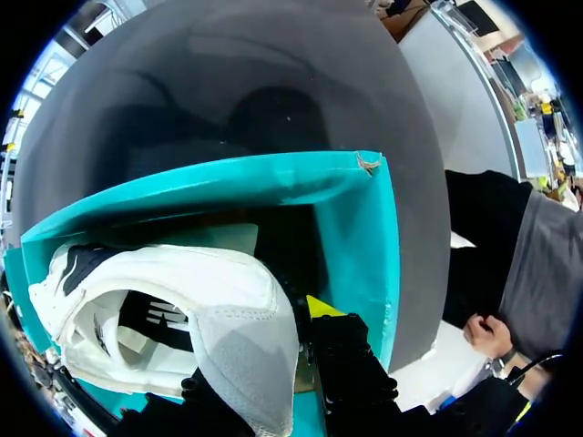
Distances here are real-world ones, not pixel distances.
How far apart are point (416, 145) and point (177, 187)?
0.297 meters

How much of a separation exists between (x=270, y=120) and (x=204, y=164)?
6.66 inches

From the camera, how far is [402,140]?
0.721ft

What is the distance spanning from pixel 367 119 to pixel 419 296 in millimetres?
270

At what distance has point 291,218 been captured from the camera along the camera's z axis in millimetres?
202

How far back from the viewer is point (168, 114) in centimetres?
18.4

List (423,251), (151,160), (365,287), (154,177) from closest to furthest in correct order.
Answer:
(154,177), (365,287), (151,160), (423,251)

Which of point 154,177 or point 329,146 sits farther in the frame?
point 329,146

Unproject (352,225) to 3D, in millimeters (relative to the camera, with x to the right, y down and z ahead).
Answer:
(34, 1, 101)

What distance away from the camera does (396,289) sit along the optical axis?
0.233 ft

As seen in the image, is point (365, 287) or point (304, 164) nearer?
point (304, 164)

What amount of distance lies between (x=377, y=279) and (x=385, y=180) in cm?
4.3

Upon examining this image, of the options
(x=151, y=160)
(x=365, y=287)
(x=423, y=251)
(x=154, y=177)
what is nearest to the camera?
(x=154, y=177)

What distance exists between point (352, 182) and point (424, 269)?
0.247 m

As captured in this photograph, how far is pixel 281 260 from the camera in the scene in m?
0.203

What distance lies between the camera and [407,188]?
0.223 metres

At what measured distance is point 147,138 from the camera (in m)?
0.183

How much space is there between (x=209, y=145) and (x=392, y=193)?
0.198 m

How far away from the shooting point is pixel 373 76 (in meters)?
0.211

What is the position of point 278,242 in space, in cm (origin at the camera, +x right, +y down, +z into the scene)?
(-1.3, 2.1, 20.2)

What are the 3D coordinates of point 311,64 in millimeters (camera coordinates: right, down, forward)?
(30, -222, 201)

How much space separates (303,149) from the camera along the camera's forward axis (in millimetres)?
206

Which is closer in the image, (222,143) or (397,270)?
(397,270)
